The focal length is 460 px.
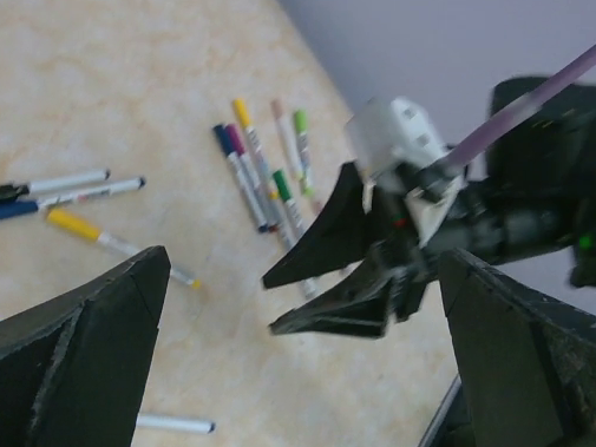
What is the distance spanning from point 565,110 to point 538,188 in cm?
4.9

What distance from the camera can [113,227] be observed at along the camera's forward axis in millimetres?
414

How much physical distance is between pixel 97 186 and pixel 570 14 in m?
0.620

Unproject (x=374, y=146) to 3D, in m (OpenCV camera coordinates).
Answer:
(0.038, -0.038, 0.224)

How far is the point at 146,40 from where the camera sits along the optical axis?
535mm

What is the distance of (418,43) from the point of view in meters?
0.712

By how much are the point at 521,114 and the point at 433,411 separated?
18.87 inches

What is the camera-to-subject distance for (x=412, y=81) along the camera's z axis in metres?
0.740

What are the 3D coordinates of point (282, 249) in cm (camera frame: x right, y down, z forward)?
(-1.7, 2.9, 53.2)

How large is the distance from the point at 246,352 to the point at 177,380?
75 mm

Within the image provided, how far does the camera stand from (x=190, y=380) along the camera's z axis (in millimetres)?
401

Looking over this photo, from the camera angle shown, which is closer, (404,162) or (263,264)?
(404,162)

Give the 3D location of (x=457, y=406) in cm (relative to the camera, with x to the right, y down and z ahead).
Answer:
(20.5, 23.4, 59.8)

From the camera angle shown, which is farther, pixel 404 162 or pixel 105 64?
pixel 105 64

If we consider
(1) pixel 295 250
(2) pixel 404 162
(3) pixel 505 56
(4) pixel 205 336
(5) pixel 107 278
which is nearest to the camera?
(5) pixel 107 278

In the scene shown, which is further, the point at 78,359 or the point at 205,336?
the point at 205,336

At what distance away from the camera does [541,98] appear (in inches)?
7.65

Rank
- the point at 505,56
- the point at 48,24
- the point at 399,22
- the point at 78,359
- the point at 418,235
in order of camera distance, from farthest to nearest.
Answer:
the point at 399,22 > the point at 505,56 > the point at 48,24 > the point at 418,235 > the point at 78,359

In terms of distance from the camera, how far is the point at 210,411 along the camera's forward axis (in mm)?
401

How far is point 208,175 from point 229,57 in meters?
0.206

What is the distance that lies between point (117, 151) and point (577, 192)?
391 millimetres

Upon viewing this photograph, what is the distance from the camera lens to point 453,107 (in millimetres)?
718

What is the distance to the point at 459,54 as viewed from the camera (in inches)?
26.93
